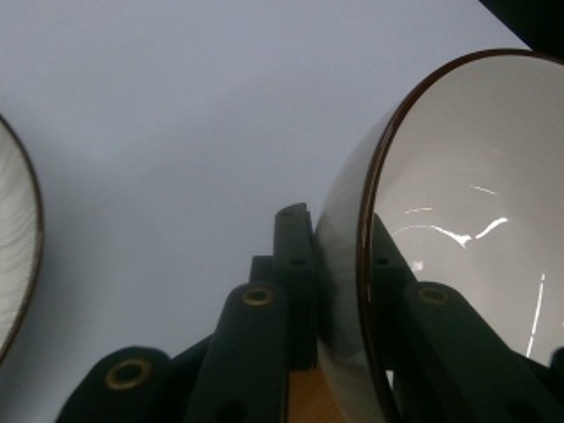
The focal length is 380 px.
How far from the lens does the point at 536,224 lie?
12.0 cm

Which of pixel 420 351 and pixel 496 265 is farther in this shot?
pixel 496 265

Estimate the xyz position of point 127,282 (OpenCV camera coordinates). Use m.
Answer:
(-0.067, 0.031, 0.168)

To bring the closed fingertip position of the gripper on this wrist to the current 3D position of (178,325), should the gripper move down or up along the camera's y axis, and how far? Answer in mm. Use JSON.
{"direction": "down", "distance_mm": 42}

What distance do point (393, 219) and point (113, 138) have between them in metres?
0.144

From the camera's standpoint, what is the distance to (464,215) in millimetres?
130

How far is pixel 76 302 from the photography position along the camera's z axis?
0.522ft

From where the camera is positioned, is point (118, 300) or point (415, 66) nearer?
point (118, 300)

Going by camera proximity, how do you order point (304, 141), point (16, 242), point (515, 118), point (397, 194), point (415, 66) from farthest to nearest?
point (415, 66)
point (304, 141)
point (16, 242)
point (397, 194)
point (515, 118)

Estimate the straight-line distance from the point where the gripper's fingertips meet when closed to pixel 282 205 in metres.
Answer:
0.096

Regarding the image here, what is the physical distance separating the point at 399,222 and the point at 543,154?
0.049 m

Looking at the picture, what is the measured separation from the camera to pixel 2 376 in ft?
0.464

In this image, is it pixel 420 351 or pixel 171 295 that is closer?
pixel 420 351

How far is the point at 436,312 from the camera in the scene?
61 mm

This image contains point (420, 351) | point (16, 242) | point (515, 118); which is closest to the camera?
point (420, 351)

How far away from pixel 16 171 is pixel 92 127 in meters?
0.053

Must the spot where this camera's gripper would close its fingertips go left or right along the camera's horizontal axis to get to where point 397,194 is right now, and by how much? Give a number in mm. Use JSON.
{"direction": "right", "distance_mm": 28}

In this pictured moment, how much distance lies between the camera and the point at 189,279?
0.580ft

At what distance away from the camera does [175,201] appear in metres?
0.191

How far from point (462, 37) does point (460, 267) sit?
0.280 m

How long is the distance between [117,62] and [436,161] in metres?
0.183

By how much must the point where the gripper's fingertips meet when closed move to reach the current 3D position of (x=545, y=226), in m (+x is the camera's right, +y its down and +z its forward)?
(0.072, -0.003, 0.005)

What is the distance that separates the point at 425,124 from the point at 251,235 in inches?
4.41

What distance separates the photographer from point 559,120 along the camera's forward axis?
98 mm

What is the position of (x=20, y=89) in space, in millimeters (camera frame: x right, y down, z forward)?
(-130, -61, 190)

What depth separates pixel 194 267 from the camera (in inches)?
7.08

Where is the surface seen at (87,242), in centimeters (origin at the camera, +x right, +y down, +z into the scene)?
(-8.6, 1.4, 17.0)
